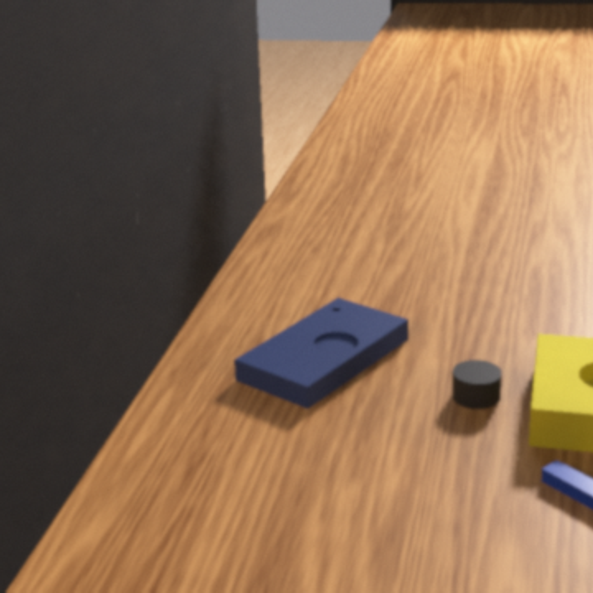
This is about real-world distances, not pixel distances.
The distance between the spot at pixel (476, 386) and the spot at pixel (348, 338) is 10.4 centimeters.
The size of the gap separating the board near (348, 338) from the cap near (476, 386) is 6.1 centimeters.
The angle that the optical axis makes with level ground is 26 degrees.
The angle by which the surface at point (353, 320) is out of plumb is 90 degrees.
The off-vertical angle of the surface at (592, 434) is 0 degrees.
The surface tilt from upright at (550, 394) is 90 degrees.
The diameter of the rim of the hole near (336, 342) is 2.9 centimeters.
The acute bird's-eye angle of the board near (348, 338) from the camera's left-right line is 51 degrees.
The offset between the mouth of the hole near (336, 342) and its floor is 0.3 centimeters.
